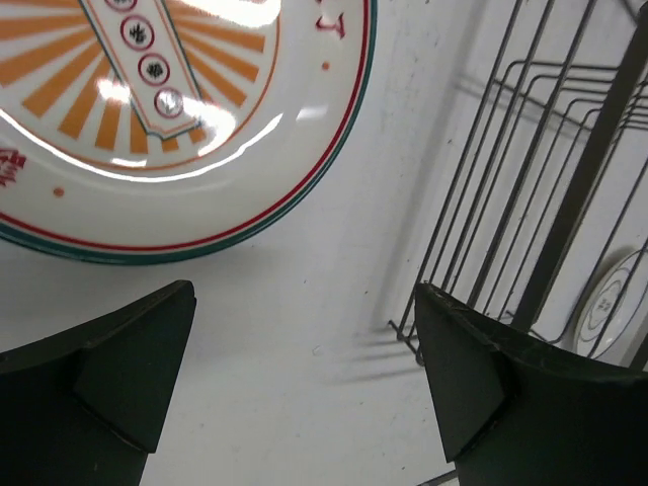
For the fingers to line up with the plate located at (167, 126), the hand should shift 6.2cm left.
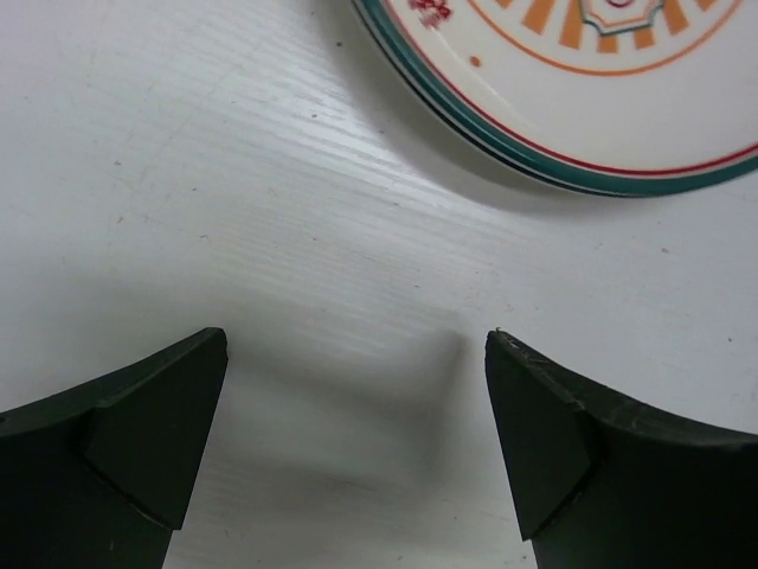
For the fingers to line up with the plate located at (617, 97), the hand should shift 8.8cm right.
